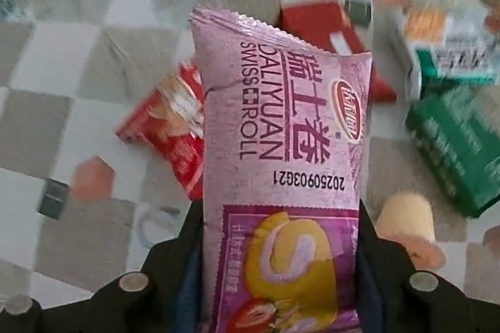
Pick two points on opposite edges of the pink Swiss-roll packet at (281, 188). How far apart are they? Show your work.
Actual span ≈ 4.2 cm
Edge pixels: (203, 187), (359, 189)
Span in pixels = √((359 − 203)² + (189 − 187)²) = 156 px
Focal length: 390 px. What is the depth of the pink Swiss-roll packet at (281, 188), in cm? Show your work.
Depth = focal length × actual span / span in pixels = 390 × 4.2 / 156 = 10.5 cm
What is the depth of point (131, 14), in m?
0.275
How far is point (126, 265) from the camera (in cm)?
20.6
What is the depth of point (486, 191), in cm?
19.5
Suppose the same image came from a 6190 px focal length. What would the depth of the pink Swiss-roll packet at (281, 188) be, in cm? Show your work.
Depth = focal length × actual span / span in pixels = 6190 × 4.2 / 156 = 166.7 cm
